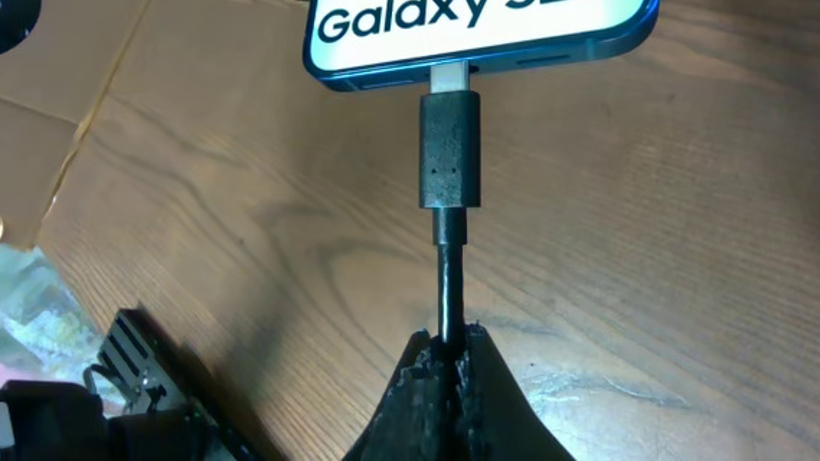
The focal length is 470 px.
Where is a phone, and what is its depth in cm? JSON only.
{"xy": [509, 6], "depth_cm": 9.4}
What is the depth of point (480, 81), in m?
0.365
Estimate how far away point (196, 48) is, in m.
0.618
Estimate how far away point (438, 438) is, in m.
0.061
